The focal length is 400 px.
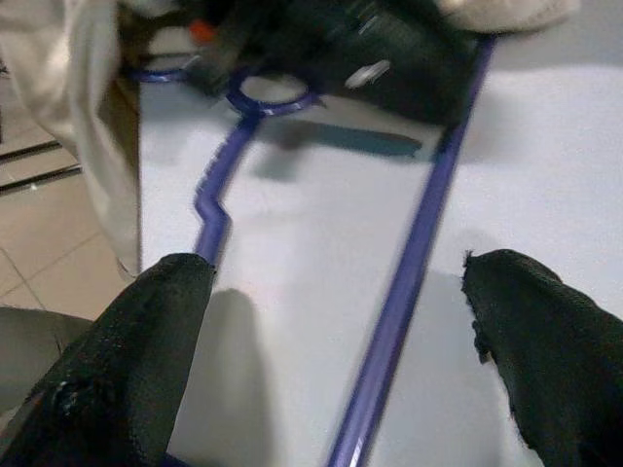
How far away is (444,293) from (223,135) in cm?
10.8

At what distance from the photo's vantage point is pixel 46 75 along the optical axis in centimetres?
28.1

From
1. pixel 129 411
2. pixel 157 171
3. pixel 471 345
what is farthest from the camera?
pixel 157 171

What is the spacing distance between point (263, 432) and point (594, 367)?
7.2 centimetres

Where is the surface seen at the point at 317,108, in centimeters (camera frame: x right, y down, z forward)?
(0.4, -5.2, 17.1)

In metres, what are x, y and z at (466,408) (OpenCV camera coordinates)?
(0.039, 0.045, 0.097)

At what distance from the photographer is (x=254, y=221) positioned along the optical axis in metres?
0.137

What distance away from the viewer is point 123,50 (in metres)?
0.194

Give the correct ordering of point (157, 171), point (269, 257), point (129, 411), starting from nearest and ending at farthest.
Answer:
1. point (129, 411)
2. point (269, 257)
3. point (157, 171)

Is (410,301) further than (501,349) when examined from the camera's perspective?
Yes

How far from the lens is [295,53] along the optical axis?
0.394 ft

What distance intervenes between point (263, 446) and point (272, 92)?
0.467ft

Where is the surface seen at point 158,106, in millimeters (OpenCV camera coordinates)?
(-70, -56, 181)

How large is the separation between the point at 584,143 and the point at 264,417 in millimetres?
154

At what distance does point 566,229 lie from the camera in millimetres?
128

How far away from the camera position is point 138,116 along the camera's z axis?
8.00 inches

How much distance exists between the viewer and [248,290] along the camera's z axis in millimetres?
121

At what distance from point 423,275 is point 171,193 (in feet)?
0.313

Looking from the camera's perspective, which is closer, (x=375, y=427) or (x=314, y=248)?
(x=375, y=427)

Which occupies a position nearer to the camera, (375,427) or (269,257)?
(375,427)

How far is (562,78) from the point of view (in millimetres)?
180

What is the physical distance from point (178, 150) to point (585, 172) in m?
0.157

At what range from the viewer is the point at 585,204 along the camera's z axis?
134mm
